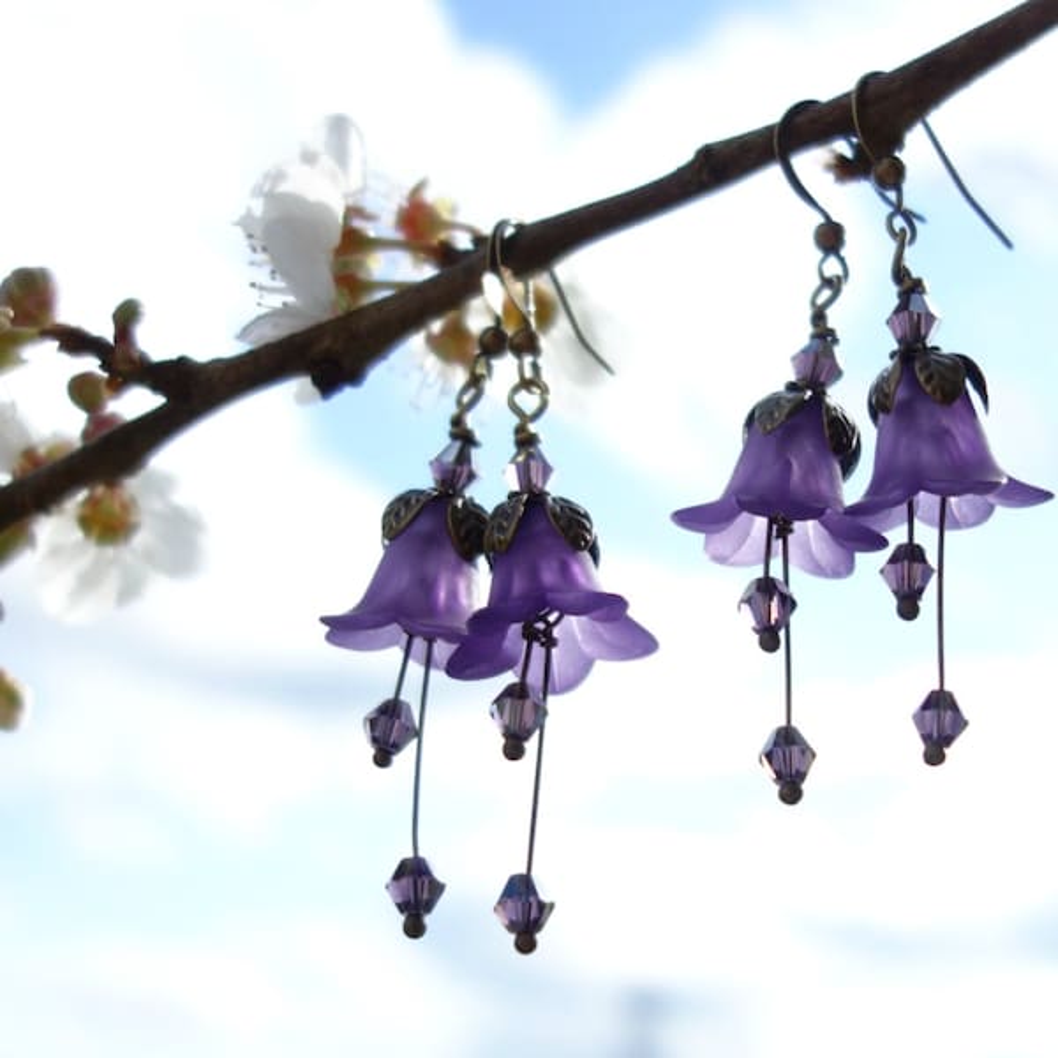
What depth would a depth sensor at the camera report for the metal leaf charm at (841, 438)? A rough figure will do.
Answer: Around 0.22 m
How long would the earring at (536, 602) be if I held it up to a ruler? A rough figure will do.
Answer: Around 0.05 m
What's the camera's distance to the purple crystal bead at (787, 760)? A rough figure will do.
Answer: Around 0.21 m
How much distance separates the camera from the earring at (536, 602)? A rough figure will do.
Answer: Around 0.22 m
